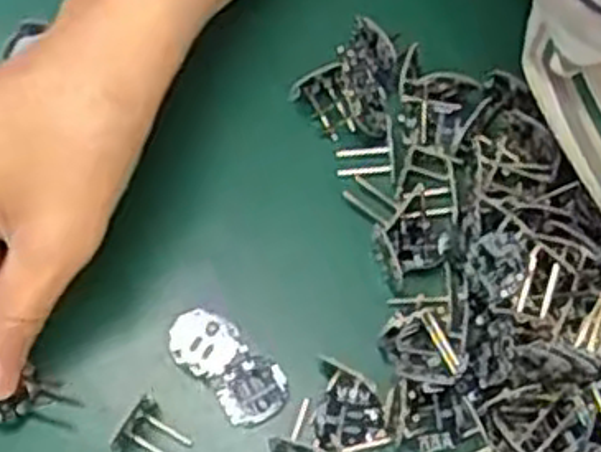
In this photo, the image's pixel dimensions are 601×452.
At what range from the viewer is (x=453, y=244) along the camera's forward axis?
0.383 metres

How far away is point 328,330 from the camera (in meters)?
0.379

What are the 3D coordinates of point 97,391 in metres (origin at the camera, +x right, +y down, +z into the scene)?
(-0.071, 0.058, 0.373)

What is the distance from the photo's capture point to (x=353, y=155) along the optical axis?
1.319 feet

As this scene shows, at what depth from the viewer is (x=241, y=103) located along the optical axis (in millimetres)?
411

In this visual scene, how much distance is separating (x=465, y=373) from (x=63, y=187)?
0.496 ft

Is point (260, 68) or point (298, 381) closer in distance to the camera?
point (298, 381)

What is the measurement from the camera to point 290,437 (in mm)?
365

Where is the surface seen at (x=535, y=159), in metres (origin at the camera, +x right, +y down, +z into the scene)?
(0.090, -0.026, 0.397)

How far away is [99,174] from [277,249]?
0.261 ft

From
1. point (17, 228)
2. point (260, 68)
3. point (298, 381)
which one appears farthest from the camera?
point (260, 68)

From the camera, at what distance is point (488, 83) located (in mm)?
401

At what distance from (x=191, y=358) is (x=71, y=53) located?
0.373 feet

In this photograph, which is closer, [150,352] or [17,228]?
[17,228]

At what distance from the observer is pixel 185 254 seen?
390 mm

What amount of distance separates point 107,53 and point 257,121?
0.269ft

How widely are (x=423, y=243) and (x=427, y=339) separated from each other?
37 millimetres

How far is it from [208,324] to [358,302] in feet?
0.180

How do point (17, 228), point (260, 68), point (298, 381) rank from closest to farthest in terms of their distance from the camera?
point (17, 228) → point (298, 381) → point (260, 68)

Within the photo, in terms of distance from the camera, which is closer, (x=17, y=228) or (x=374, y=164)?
(x=17, y=228)

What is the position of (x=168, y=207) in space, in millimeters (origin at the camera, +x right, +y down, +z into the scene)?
(-49, -7, 398)

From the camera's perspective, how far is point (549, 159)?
39.2 cm

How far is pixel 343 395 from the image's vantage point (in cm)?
36.8
